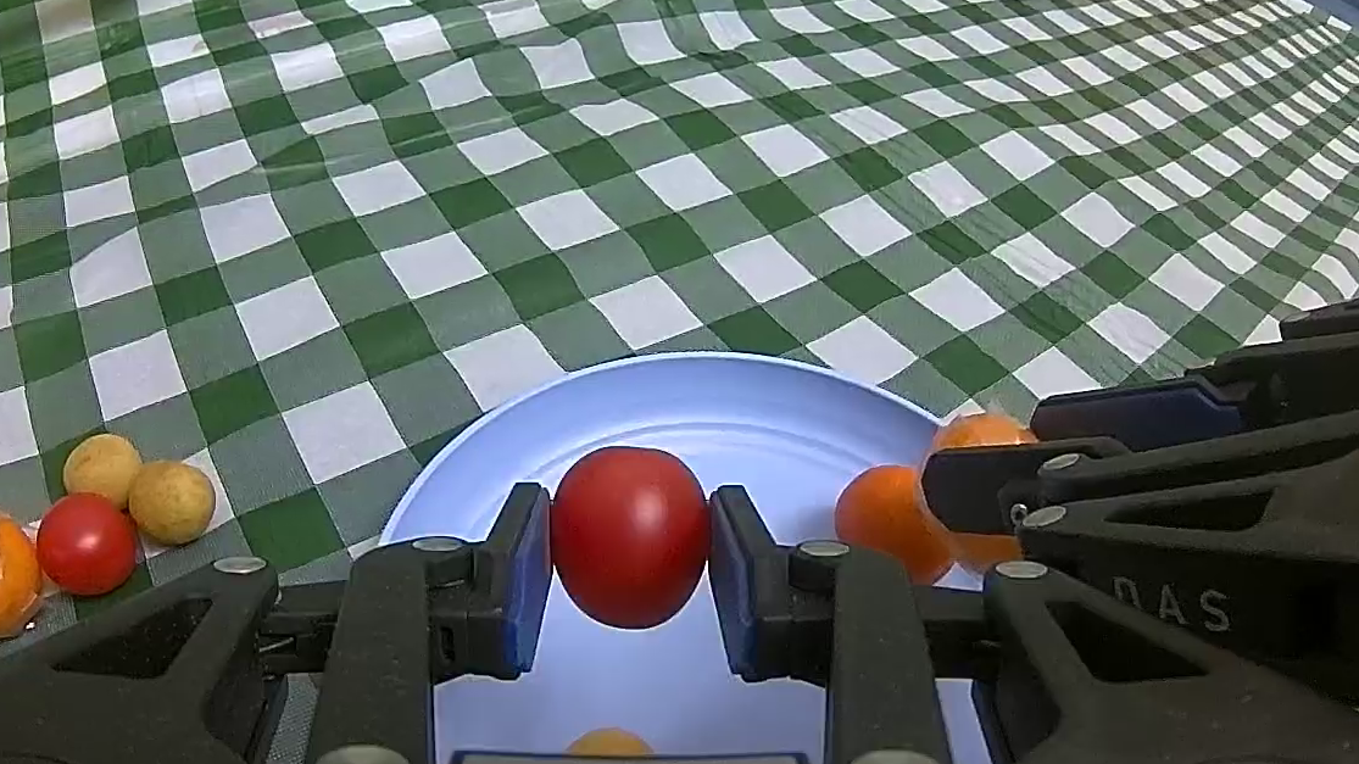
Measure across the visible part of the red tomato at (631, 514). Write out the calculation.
Physical size ≈ 3.1 cm
Edge pixels: (627, 629), (634, 448)
Size in the image = √((634 − 627)² + (629 − 448)²) = 181 px
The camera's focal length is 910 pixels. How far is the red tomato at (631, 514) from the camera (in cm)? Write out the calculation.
Depth = focal length × physical size ÷ size in the image = 910 × 3.1 ÷ 181 = 15.6 cm
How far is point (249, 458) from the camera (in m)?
0.27
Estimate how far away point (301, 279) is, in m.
0.33
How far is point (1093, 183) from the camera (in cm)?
44.5
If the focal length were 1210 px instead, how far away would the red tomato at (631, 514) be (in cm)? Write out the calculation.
Depth = focal length × physical size ÷ size in the image = 1210 × 3.1 ÷ 181 = 20.7 cm
